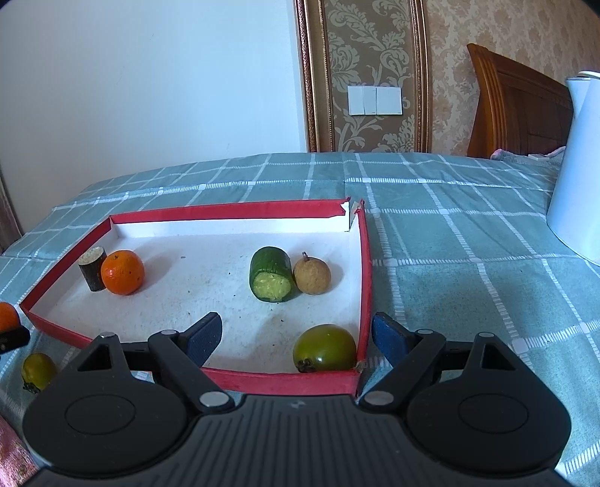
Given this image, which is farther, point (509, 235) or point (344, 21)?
point (344, 21)

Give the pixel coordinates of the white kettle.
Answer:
[578,169]

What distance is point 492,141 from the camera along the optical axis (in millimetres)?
732

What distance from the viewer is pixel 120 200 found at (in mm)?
466

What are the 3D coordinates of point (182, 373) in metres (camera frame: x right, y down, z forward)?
(-0.030, 0.033, 0.065)

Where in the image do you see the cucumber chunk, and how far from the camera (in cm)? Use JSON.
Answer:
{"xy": [271, 274], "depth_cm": 20.1}

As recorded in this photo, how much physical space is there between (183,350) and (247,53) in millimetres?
841

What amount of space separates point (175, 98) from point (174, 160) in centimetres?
19.8

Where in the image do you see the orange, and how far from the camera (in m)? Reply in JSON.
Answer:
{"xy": [123, 272], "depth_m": 0.214}

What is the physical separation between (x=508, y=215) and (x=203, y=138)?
2.629ft

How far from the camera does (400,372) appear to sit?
66 millimetres

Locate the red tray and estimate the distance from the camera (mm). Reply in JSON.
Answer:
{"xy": [366, 270], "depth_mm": 186}

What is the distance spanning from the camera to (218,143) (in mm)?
794

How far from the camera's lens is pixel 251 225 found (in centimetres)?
29.3

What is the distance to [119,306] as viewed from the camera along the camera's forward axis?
216 mm

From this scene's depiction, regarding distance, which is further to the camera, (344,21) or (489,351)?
(344,21)

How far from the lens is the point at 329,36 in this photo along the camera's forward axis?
0.60 meters

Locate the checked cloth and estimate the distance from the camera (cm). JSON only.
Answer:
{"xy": [469, 270], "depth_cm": 22.2}

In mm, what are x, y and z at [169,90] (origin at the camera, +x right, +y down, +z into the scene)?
(-383, -479, 678)

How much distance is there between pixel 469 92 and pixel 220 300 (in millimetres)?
1084

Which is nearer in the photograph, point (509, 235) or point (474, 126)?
point (509, 235)

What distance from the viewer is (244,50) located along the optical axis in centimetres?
65.6
